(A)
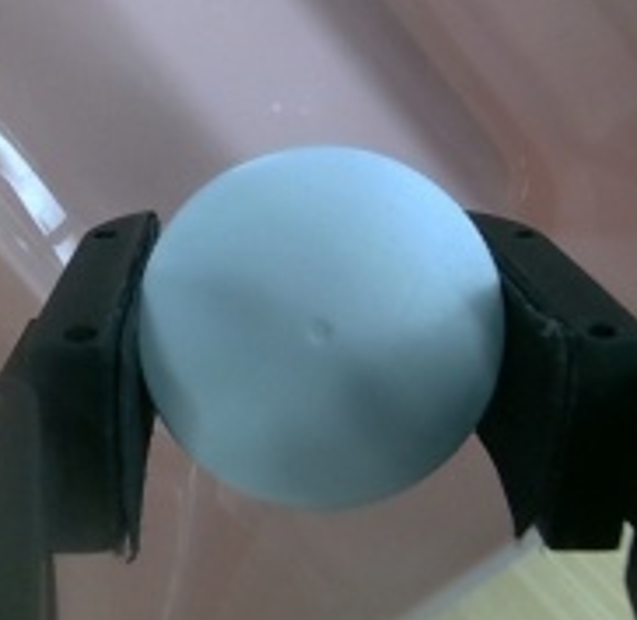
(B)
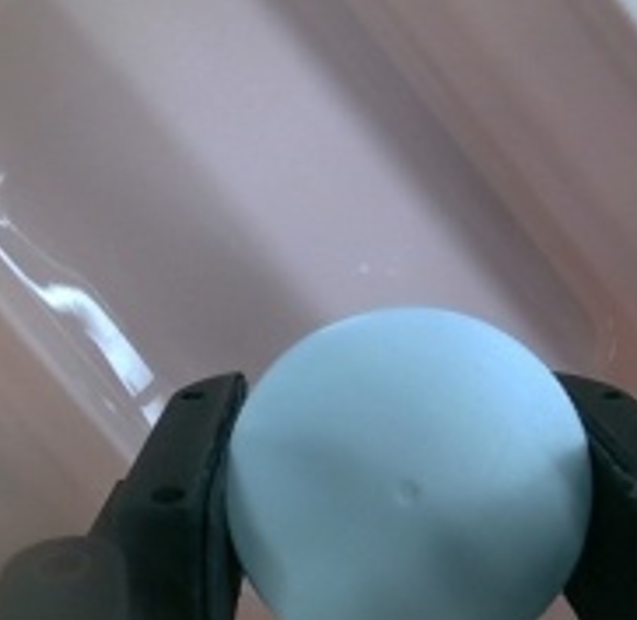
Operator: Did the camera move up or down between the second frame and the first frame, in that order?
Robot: down
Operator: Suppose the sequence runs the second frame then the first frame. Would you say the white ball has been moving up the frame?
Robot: yes
